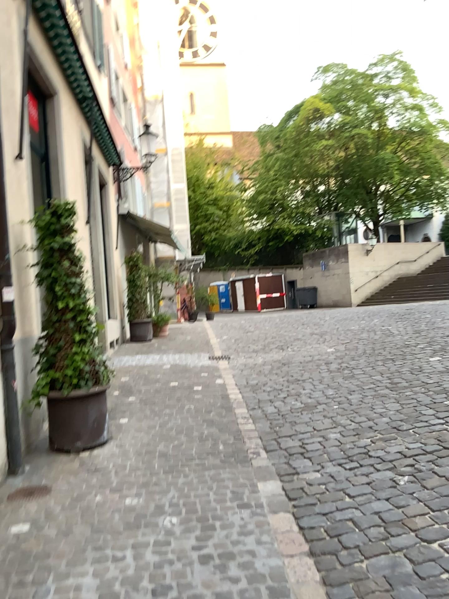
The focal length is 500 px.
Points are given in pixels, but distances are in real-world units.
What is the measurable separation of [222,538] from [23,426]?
94.5 inches

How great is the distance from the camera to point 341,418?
15.1 ft

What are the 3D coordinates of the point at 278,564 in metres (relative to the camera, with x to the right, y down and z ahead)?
(0.26, 1.31, 2.45)

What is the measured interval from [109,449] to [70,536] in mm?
1366

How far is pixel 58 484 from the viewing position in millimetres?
3516

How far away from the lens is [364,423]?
4418 mm

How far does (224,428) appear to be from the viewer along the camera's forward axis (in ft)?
15.1

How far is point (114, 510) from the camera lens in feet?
10.1

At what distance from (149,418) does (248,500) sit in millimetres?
2023

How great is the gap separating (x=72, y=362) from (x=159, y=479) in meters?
1.33

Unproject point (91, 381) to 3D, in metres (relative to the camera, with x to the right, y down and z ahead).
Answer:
(-1.17, 0.73, 4.34)

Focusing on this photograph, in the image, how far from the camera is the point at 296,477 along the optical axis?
3.44 m

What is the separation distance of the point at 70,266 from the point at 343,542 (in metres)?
3.10

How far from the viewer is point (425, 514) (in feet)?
9.02

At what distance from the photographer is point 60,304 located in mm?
4320

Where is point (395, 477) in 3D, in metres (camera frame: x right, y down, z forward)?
(1.11, 1.18, 3.26)

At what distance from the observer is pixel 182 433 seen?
14.7 ft
